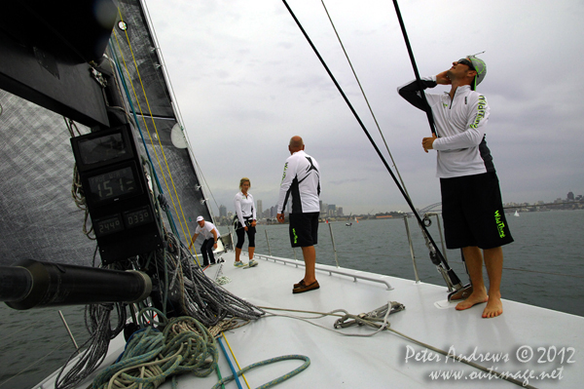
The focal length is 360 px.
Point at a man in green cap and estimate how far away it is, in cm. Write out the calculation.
Location: (466, 176)
Opposite edges: (453, 63), (492, 317)
Size in the image = √((492 - 453)² + (317 - 63)²) = 257 px
Real size ≈ 182.6 cm
Depth = focal length × real size / size in the image = 360 × 182.6 / 257 = 255.8 cm
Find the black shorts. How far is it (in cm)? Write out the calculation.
Location: (474, 212)
Opposite edges: (460, 176), (487, 248)
Size in the image = √((487 - 460)² + (248 - 176)²) = 77 px
Real size ≈ 52.5 cm
Depth = focal length × real size / size in the image = 360 × 52.5 / 77 = 245.5 cm
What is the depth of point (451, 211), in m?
2.65
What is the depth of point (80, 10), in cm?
188.2
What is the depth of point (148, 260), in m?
2.35
